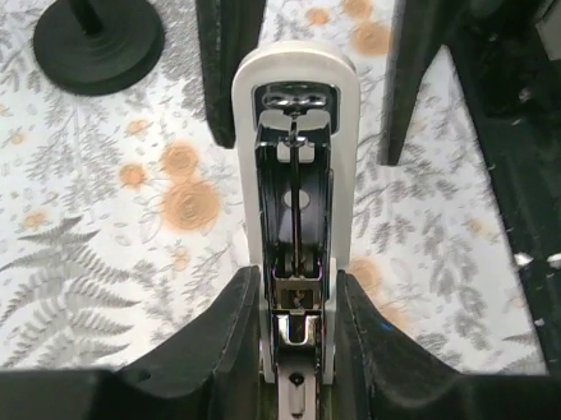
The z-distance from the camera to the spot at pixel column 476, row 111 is 16.3 inches.
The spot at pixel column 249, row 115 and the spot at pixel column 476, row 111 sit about 13.8 inches from each other.
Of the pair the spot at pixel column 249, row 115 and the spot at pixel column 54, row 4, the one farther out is the spot at pixel column 54, row 4.
